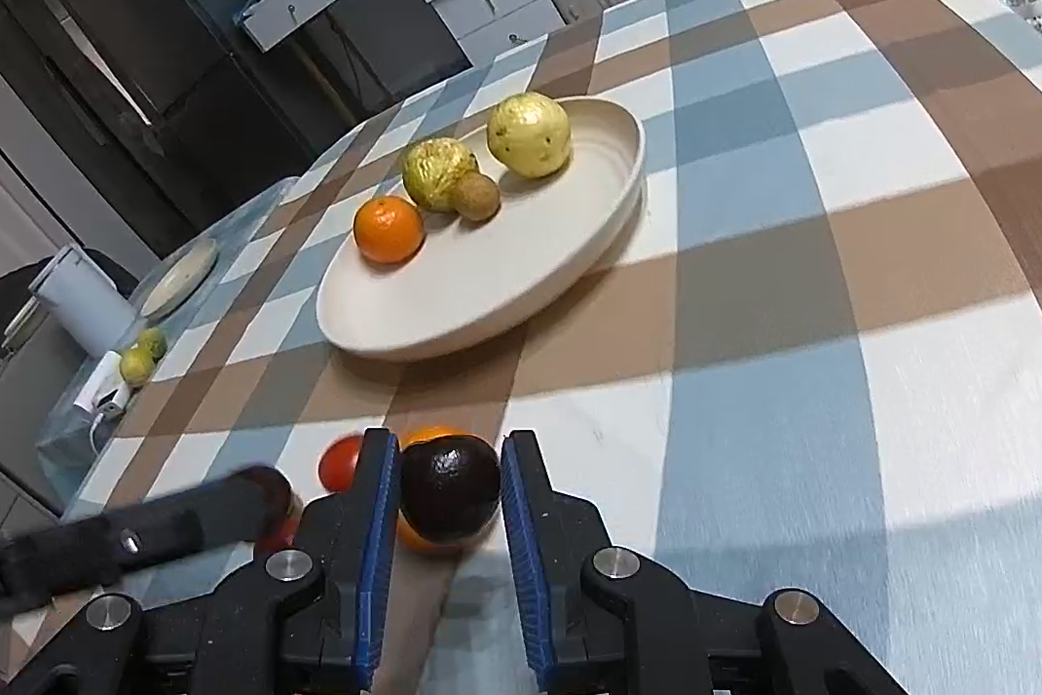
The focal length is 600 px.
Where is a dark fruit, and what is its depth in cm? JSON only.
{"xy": [448, 473], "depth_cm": 12.1}
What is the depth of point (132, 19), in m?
2.025
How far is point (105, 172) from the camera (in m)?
2.842
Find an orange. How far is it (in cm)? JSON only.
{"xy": [389, 226], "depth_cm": 34.8}
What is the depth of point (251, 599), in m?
0.067
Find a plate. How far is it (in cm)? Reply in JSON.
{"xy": [475, 279], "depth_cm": 30.5}
